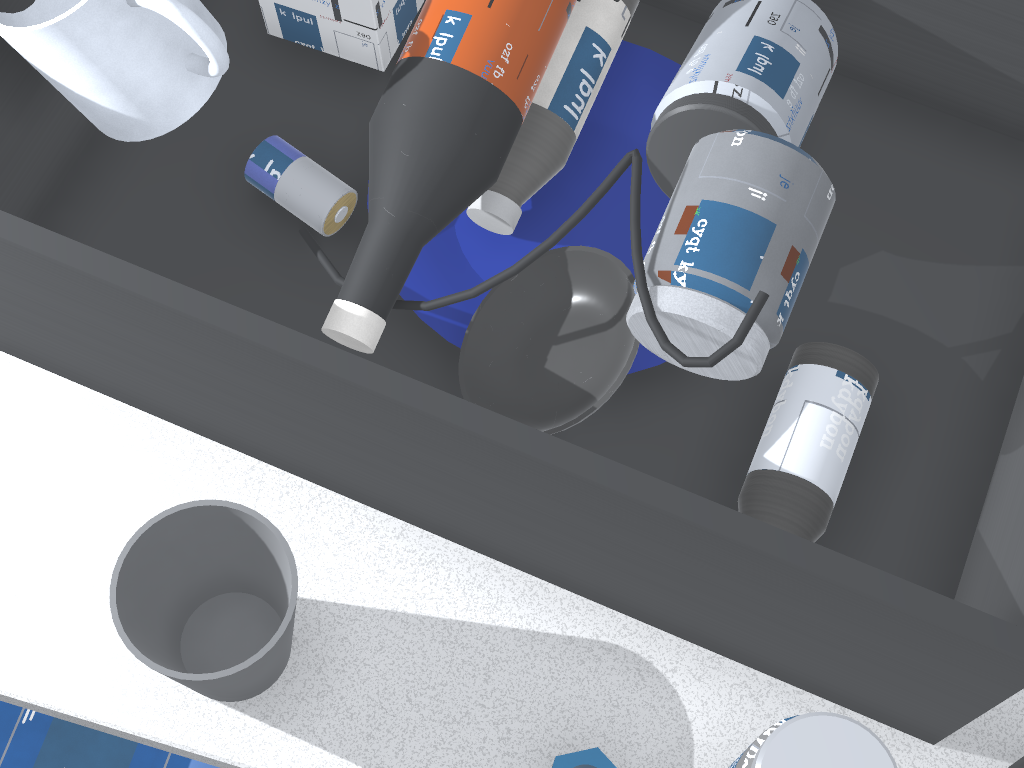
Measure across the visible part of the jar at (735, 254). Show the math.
Actual size ~ 7.6 cm
Endpoints: (659, 224), (802, 281)
Apparent size = sqrt((802 - 659)**2 + (281 - 224)**2) = 154 px
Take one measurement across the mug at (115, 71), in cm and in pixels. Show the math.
Actual size ~ 9.6 cm
Endpoints: (37, 71), (226, 71)
Apparent size = 226 - 37 = 189 px
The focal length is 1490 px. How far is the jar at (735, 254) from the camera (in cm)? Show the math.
Depth = focal length * actual size / apparent size = 1490 * 7.6 / 154 = 73.5 cm
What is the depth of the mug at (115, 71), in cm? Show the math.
Depth = focal length * actual size / apparent size = 1490 * 9.6 / 189 = 75.7 cm
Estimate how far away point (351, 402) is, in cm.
69.8
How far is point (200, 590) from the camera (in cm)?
78.6
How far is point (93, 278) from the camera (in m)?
0.695
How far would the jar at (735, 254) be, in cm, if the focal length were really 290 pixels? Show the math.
Depth = focal length * actual size / apparent size = 290 * 7.6 / 154 = 14.3 cm
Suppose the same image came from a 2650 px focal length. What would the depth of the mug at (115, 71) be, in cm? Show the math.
Depth = focal length * actual size / apparent size = 2650 * 9.6 / 189 = 134.6 cm
